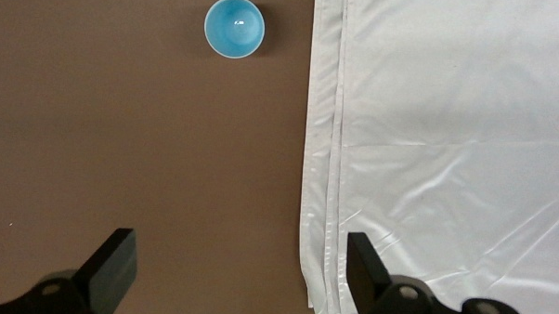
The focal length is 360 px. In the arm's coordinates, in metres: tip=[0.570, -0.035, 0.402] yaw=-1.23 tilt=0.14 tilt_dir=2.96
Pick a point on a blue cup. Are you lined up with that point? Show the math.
Blue cup: at (234, 22)
Spot straight below the gripper: (275, 100)
Gap right in the image ≈ -0.057 m
Gap up in the image ≈ 0.116 m
Image right, in the arm's axes = (cos(yaw), sin(yaw)) = (cos(-1.23), sin(-1.23)) = (0.334, -0.942)
Image up, in the arm's axes = (-sin(yaw), cos(yaw)) = (0.942, 0.334)
Move = gap right · image right + gap up · image up = -0.057 · (0.334, -0.942) + 0.116 · (0.942, 0.334) = (0.090, 0.092) m
Goal = tip + move = (0.570, -0.035) + (0.090, 0.092) = (0.660, 0.057) m
Distance to move = √(0.090² + 0.092²) = 0.129 m
Lined up (within 0.02 m)? 0.129 ≥ 0.02, so no
